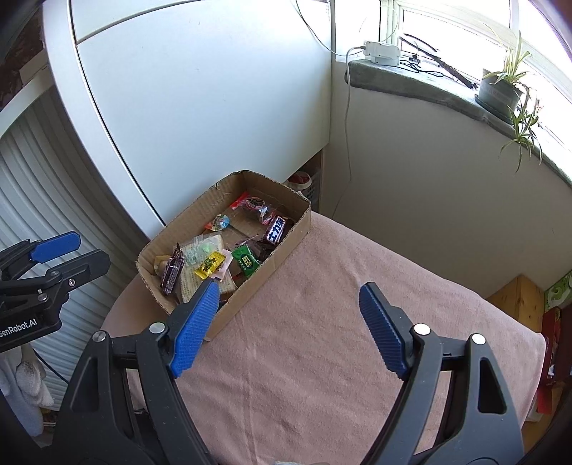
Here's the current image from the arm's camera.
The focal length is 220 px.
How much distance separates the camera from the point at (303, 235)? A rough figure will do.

About 36 cm

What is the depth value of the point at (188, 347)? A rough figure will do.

About 7 cm

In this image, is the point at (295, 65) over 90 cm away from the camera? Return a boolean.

False

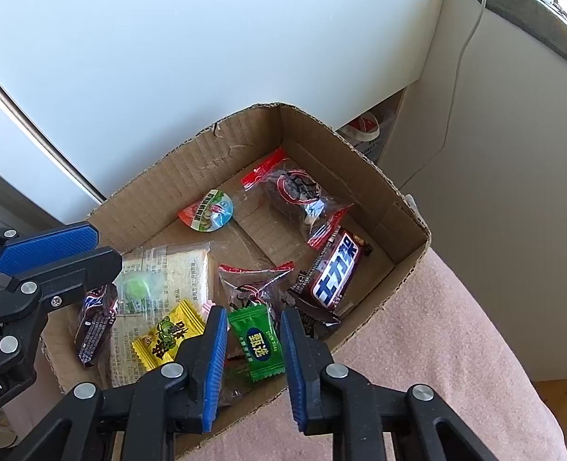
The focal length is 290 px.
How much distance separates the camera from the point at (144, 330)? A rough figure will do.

About 16 cm

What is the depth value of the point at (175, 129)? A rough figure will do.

About 24 cm

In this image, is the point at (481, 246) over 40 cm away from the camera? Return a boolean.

True

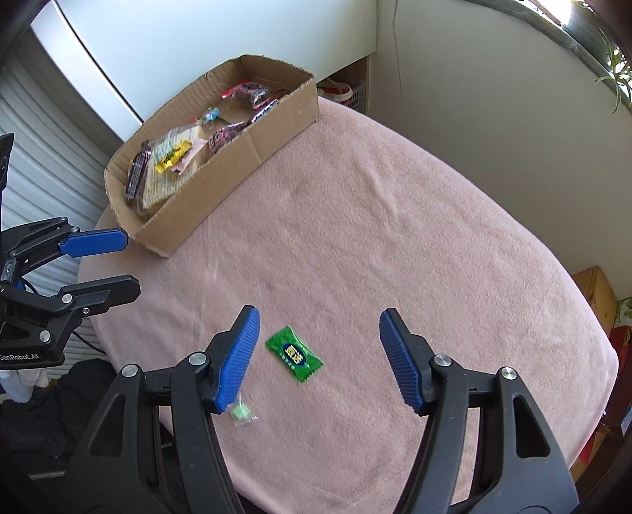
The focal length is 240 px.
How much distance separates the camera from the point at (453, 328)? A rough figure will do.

About 18 cm

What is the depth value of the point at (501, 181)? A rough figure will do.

About 51 cm

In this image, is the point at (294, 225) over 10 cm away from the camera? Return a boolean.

True

